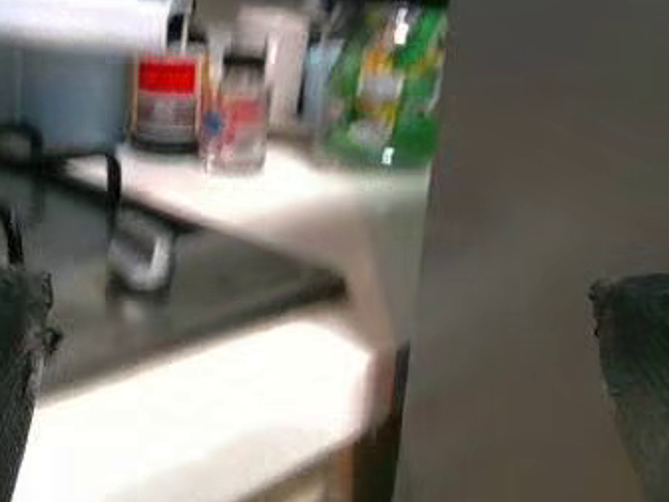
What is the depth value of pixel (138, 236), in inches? 13 in
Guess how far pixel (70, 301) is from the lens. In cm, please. 33 cm
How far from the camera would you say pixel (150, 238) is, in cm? 34 cm
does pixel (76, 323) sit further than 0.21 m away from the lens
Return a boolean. True
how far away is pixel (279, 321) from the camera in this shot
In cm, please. 37 cm
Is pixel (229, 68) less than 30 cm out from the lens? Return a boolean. False
